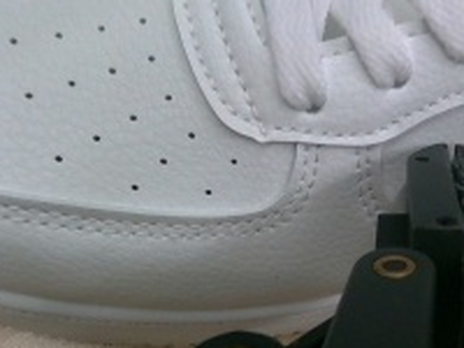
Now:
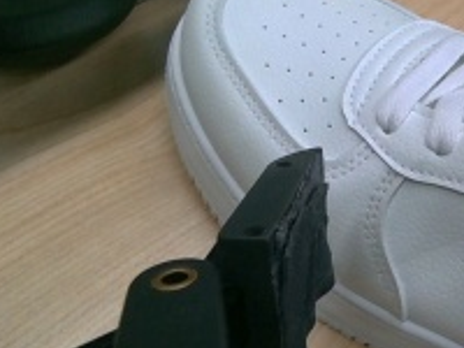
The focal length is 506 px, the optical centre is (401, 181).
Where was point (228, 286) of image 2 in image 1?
on the gripper
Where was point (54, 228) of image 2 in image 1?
out of view
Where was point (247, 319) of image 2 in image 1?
on the gripper
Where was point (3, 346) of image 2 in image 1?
out of view
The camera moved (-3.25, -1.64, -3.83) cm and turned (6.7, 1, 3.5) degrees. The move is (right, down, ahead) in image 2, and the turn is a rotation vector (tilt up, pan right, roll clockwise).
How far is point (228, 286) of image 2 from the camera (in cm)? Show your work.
Same point in image 1: it moves with the camera, so can't triangulate
Depth ≈ 7.2 cm
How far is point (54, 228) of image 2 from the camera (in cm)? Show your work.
Same point in image 1: out of view, so can't triangulate
Depth ≈ 16.7 cm
